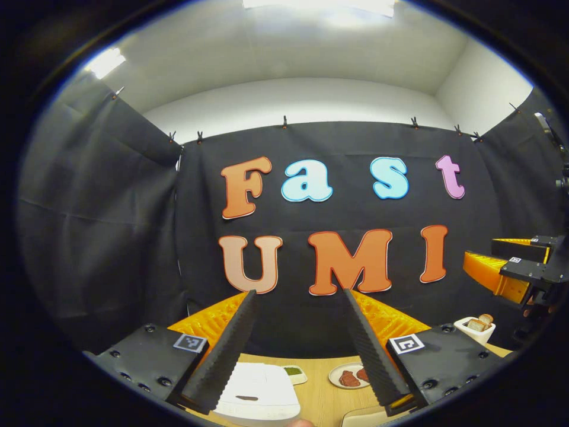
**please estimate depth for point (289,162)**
Close to 35.2 inches.

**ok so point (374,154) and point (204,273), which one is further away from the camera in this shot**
Point (204,273) is further away.

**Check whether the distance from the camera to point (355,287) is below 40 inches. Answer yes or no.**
yes

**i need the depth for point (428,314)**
19.6 inches from the camera.

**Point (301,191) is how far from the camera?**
I'd say 32.8 inches.

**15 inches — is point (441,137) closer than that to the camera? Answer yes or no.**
no

